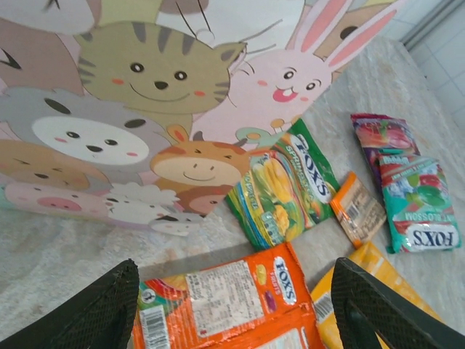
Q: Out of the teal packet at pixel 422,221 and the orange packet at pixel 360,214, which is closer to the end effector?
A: the orange packet
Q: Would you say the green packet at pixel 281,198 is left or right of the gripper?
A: right
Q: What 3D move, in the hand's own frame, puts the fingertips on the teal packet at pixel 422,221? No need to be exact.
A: 26 cm to the right, 16 cm down, 24 cm forward
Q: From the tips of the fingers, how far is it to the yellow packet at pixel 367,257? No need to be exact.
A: 29 cm
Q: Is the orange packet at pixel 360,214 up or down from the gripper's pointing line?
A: down
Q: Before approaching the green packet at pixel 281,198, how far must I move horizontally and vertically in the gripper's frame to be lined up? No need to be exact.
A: 5 cm to the right, 9 cm down
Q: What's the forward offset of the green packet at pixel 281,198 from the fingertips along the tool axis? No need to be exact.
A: 19 cm
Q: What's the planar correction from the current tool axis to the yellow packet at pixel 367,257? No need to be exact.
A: 16 cm to the right, 16 cm down
